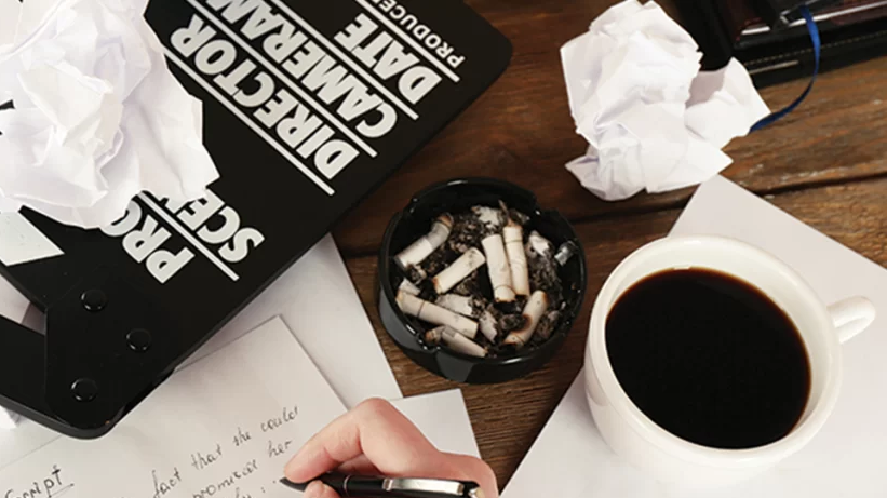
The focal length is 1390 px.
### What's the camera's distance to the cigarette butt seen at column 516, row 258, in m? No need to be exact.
around 0.61 meters

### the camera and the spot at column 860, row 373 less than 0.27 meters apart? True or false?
false

